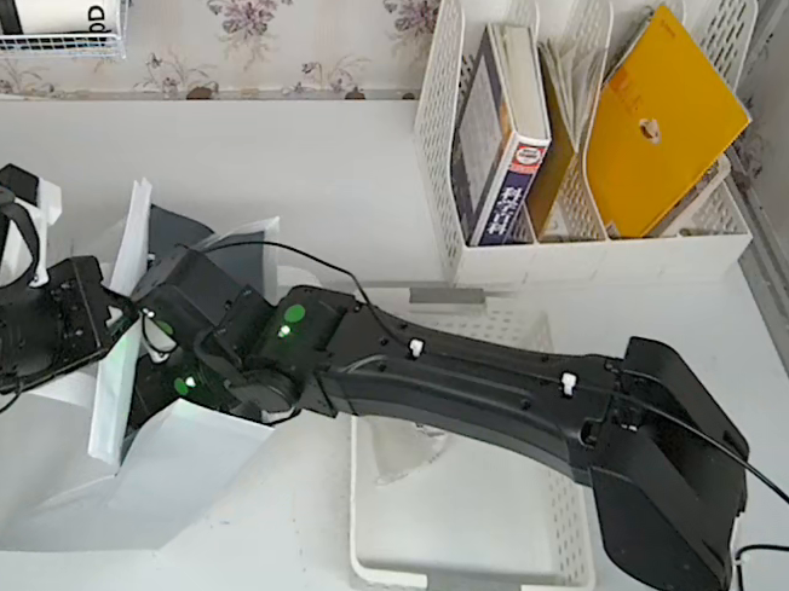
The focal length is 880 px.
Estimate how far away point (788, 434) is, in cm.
93.2
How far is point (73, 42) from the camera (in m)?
0.96
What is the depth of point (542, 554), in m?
0.84
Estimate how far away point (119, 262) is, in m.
0.68
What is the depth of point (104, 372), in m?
0.61
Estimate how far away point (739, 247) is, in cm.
98.9
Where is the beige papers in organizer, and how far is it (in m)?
(572, 64), 0.943 m
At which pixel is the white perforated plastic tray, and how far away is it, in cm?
(448, 517), 85.7 cm
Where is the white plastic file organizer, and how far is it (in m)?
(580, 121), 0.886 m
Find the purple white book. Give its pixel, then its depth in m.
(495, 158), 0.899 m
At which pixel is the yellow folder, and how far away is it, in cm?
(669, 116), 98.5 cm
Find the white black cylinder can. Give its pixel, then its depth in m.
(21, 0), 0.935 m
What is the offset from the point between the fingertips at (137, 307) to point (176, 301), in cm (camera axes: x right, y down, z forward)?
3.3, -0.9, -3.4
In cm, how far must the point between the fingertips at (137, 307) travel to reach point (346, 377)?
18.3
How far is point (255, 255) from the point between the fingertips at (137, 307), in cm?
19.4
